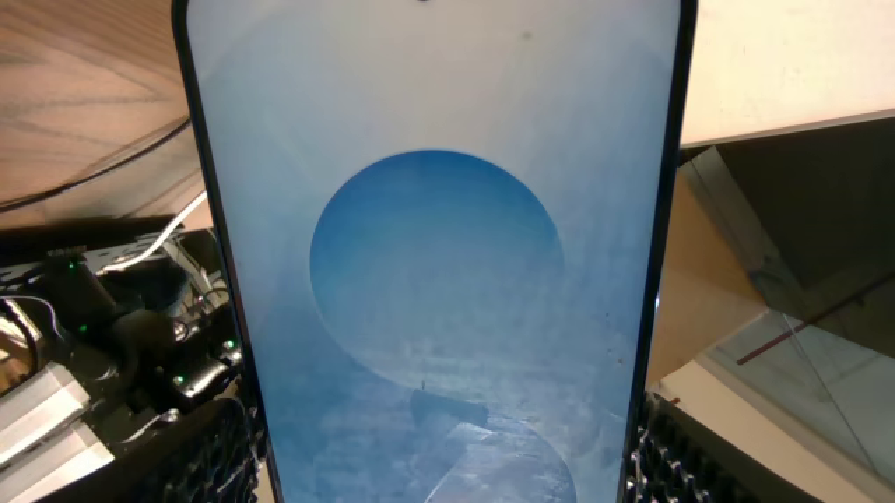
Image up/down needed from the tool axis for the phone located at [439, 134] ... up
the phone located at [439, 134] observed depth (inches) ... 2.9
